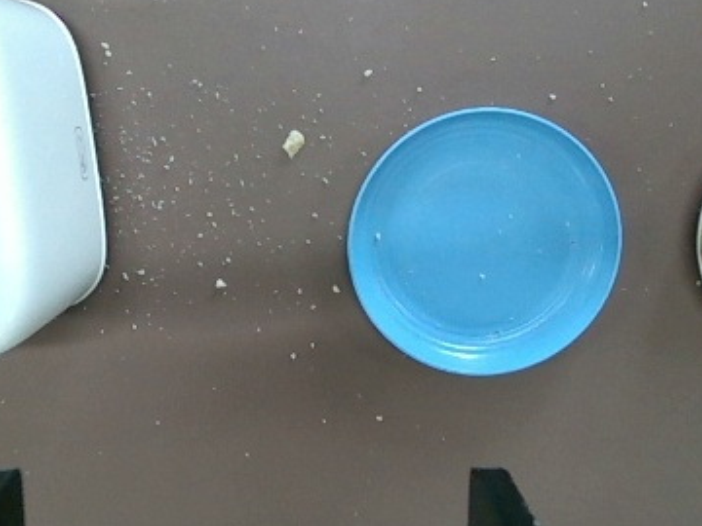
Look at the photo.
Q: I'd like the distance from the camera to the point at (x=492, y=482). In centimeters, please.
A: 14.3
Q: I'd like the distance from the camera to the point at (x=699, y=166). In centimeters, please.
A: 57.3
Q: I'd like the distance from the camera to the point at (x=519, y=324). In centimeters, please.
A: 58.7
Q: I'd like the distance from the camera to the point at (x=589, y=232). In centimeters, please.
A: 56.7
